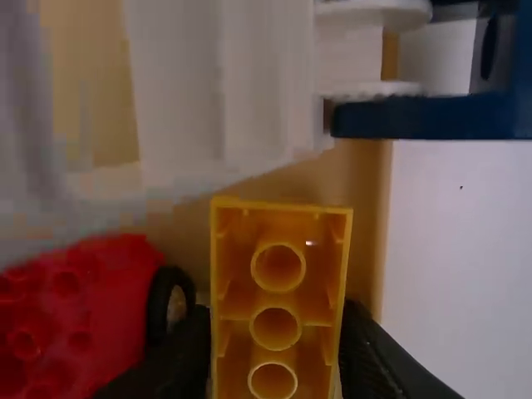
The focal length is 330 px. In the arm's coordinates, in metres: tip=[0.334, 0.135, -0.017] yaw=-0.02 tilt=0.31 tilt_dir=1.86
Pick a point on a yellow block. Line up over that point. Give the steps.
Yellow block: pixel (278, 287)
Going straight down, the gripper lands at: (274, 320)
Gap right in the picture ≈ 0.003 m
Gap up in the picture ≈ 0.017 m
Picture right, in the arm's axes = (cos(yaw), sin(yaw)) = (cos(-0.02), sin(-0.02)) = (1.000, -0.020)
Picture up, in the arm's axes = (-sin(yaw), cos(yaw)) = (0.020, 1.000)
Move = gap right × picture right + gap up × picture up = 0.003 × (1.000, -0.020) + 0.017 × (0.020, 1.000) = (0.003, 0.017) m
New position = tip + move = (0.334, 0.135) + (0.003, 0.017) = (0.337, 0.152) m
Distance to move = √(0.003² + 0.017²) = 0.017 m
Lined up before the move (within 0.02 m)? 0.017 < 0.02, so yes
